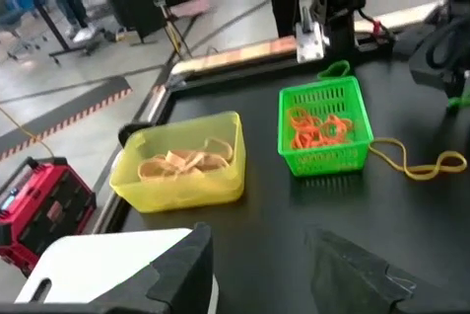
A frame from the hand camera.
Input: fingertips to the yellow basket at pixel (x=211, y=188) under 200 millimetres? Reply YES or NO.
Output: NO
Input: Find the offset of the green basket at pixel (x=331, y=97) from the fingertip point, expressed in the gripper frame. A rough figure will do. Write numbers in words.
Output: one hundred forty-four millimetres right / nine millimetres up / four hundred eleven millimetres forward
